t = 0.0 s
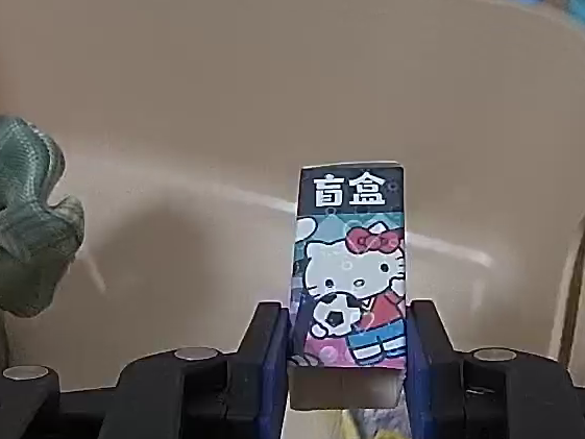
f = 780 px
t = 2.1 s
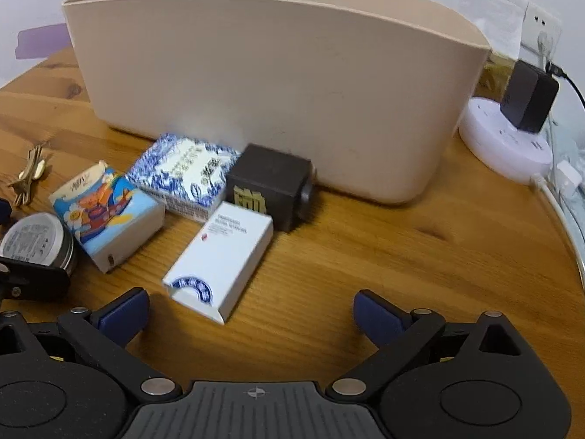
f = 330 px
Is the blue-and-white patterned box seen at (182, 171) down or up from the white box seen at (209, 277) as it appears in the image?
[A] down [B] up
B
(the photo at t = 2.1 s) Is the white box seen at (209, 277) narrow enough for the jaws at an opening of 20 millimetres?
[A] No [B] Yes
A
